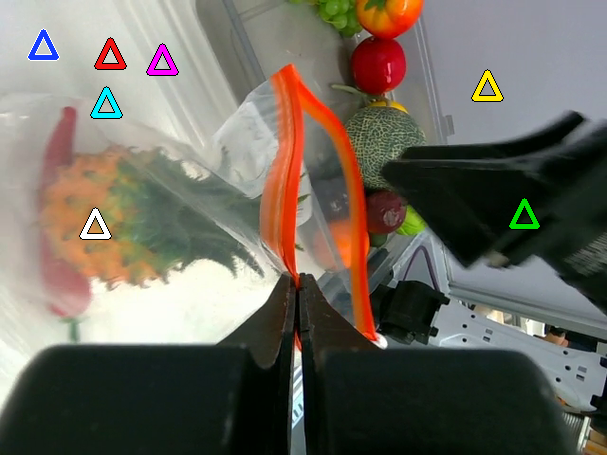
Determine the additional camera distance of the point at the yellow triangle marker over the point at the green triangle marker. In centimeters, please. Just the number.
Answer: 38.9
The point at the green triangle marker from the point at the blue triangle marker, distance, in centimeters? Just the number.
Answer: 36.5
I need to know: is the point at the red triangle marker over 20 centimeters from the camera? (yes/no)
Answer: yes
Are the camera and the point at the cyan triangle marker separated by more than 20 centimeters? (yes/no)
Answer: yes
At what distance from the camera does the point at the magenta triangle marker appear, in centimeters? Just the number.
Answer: 35.4
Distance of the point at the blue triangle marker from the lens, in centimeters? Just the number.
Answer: 28.8
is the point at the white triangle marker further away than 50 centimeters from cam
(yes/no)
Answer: no
